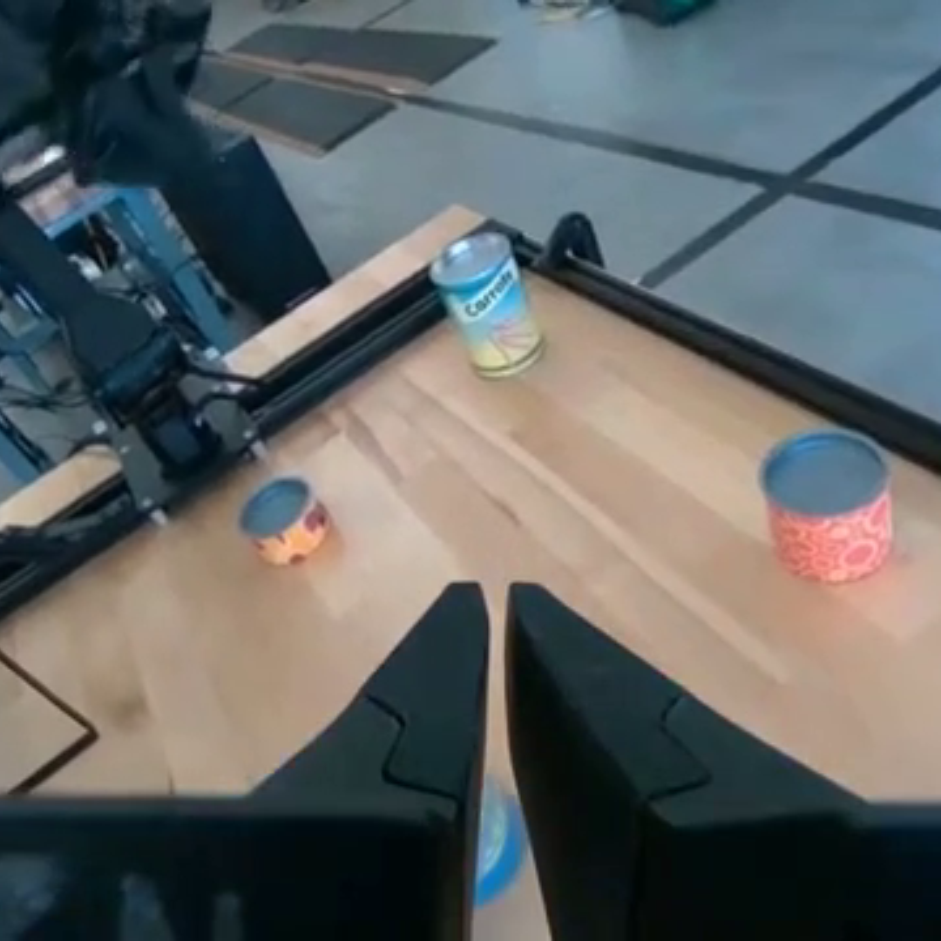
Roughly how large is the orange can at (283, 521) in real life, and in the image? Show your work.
Real size ~ 5.7 cm
Edges: (255, 543), (315, 498)
Size in the image = sqrt((315 - 255)**2 + (543 - 498)**2) = 75 px
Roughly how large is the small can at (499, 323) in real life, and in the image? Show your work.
Real size ~ 11.6 cm
Edges: (461, 242), (522, 369)
Size in the image = sqrt((522 - 461)**2 + (369 - 242)**2) = 141 px
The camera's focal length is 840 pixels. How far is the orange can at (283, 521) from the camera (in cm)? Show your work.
Distance from the camera = focal length * real size / size in the image = 840 * 5.7 / 75 = 63.8 cm
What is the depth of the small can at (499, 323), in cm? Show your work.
Distance from the camera = focal length * real size / size in the image = 840 * 11.6 / 141 = 69.1 cm
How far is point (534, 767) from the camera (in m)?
0.093
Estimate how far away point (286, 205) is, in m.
2.697
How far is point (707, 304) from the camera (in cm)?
208.0
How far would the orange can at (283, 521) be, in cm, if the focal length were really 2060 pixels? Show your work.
Distance from the camera = focal length * real size / size in the image = 2060 * 5.7 / 75 = 156.6 cm
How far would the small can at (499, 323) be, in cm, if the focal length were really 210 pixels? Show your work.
Distance from the camera = focal length * real size / size in the image = 210 * 11.6 / 141 = 17.3 cm
